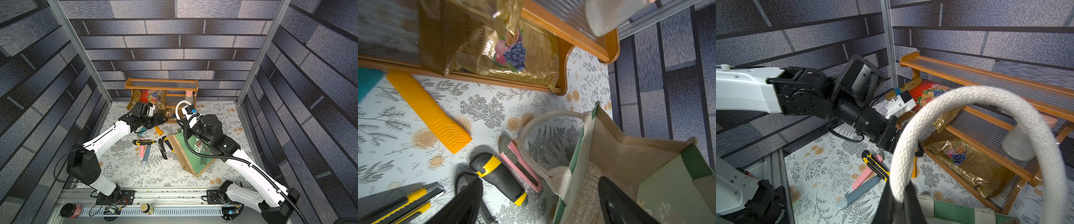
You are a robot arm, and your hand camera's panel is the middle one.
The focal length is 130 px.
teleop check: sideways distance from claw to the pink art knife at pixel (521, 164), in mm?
Left by 40 millimeters.
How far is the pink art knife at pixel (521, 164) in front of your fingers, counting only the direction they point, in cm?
13.7 centimeters.
